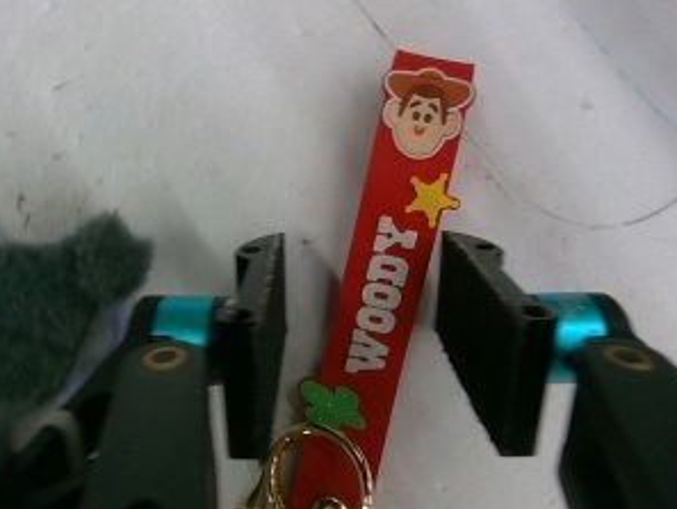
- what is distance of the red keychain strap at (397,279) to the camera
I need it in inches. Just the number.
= 4.0
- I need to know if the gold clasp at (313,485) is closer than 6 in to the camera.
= Yes.
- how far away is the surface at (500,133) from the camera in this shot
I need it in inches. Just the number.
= 4.4
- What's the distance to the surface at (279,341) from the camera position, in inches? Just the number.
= 3.6
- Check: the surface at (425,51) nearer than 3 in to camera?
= No.
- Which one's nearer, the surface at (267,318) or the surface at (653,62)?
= surface at (267,318)
